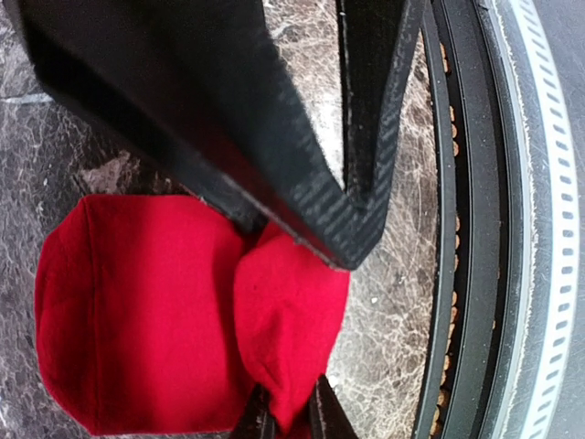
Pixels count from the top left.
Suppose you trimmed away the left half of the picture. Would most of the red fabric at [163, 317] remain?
no
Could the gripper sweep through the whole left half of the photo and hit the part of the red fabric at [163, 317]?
yes
